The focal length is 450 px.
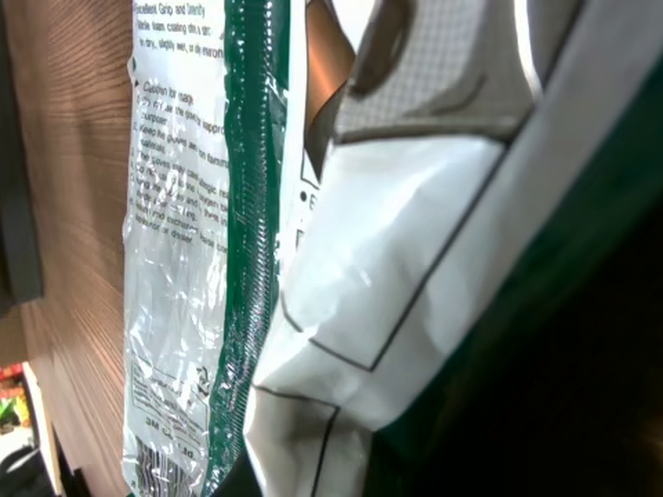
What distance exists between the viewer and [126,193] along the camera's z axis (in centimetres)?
18.4

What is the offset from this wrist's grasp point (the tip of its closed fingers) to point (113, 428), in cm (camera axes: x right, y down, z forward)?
(-13.4, 8.1, 18.4)

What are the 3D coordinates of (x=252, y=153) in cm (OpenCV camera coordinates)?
(-1.8, -2.1, 10.0)

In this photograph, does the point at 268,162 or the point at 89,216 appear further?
the point at 89,216

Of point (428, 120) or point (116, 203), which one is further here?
point (116, 203)

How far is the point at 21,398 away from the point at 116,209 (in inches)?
94.58

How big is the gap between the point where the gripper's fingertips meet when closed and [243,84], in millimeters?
72

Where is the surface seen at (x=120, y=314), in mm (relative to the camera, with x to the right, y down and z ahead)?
(-106, 33, 220)

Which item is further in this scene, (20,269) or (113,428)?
(20,269)

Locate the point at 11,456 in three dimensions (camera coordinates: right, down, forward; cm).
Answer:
(-144.0, 93.7, 193.0)

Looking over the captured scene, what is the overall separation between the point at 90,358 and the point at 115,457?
0.226 ft

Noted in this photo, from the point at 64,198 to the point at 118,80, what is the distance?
0.151 metres

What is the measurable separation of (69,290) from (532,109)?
35.9 cm

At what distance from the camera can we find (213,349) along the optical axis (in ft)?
0.418

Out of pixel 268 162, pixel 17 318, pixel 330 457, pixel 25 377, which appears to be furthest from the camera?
pixel 25 377

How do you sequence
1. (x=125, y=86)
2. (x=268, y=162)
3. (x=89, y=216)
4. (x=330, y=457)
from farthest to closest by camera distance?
1. (x=89, y=216)
2. (x=125, y=86)
3. (x=268, y=162)
4. (x=330, y=457)

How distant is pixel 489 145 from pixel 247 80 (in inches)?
2.70

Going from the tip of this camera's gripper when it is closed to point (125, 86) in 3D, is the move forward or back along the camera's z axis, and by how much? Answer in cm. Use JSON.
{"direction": "forward", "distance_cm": 7.0}

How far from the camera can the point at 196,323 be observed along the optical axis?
0.435 ft

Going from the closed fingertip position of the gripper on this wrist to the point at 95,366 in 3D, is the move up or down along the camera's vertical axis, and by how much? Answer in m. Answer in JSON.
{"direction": "down", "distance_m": 0.044}

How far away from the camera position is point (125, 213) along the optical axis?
19.0 centimetres

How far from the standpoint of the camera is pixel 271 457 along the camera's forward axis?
0.063 metres

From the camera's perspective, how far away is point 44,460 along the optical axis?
1.861 meters

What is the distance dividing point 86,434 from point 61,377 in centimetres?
9.2

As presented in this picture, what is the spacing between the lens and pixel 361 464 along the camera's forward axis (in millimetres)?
61

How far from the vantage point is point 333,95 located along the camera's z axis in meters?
0.078

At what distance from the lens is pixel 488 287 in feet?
0.160
